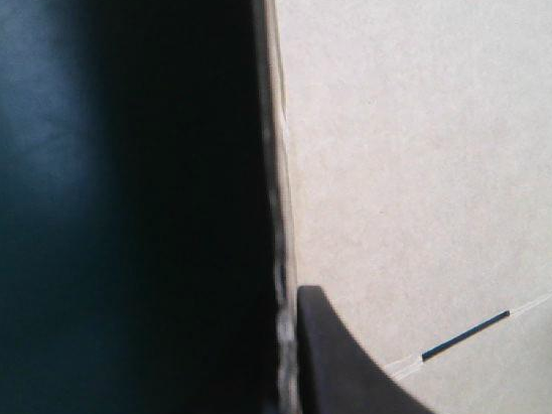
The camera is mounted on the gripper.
point x=244, y=340 distance from viewpoint - 92 mm.
distance from camera to point x=418, y=215 - 202 mm.
point x=124, y=268 z distance from camera - 150 mm.
z offset point x=493, y=263 from point x=107, y=13 - 95 mm.
lens-to-point x=483, y=262 distance - 226 mm.
